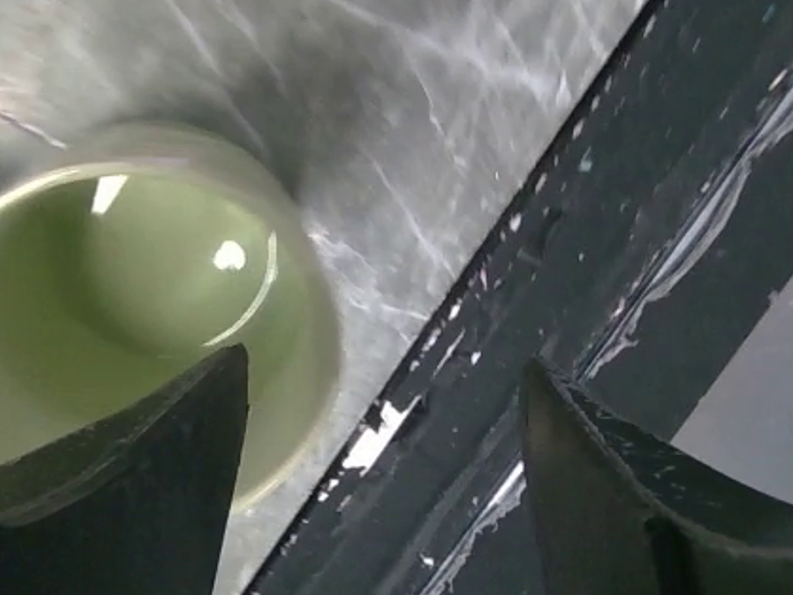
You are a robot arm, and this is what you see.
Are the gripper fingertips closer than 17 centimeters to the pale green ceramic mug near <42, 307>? yes
